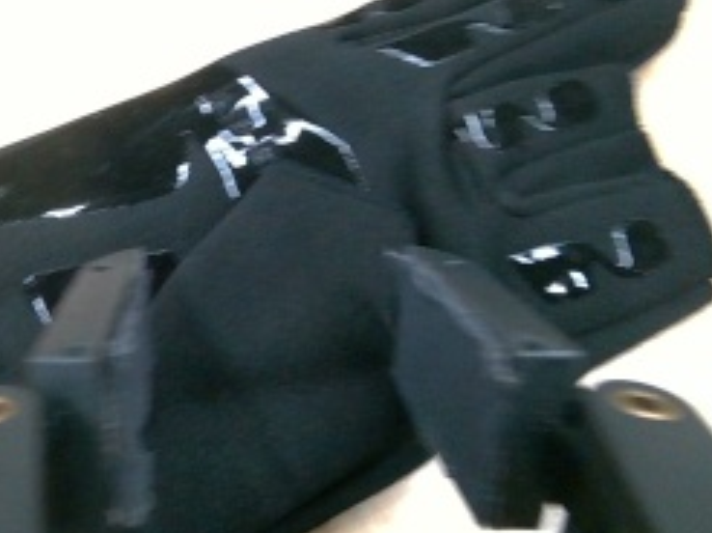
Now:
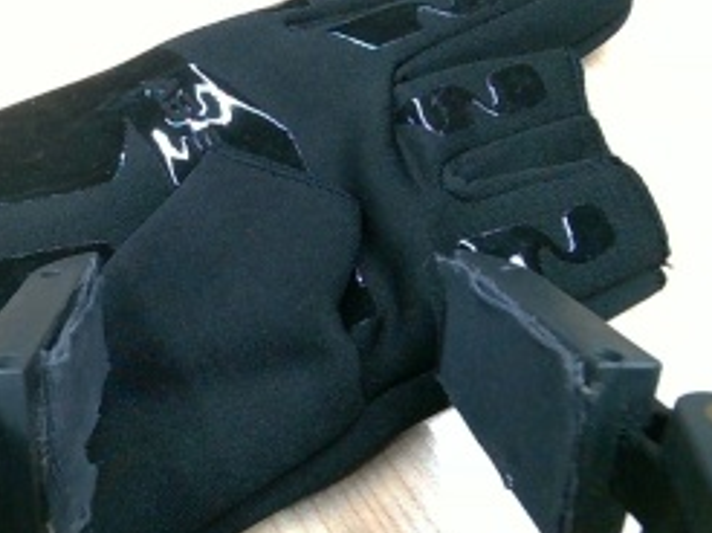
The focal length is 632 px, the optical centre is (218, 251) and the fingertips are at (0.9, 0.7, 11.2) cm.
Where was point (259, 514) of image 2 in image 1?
[323, 515]
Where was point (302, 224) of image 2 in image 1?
[360, 239]
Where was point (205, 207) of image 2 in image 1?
[265, 221]
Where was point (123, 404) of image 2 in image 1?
[188, 408]
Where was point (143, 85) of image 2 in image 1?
[202, 100]
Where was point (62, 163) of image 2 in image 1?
[127, 175]
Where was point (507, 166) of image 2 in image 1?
[561, 181]
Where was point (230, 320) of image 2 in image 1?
[290, 330]
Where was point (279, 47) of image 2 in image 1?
[334, 64]
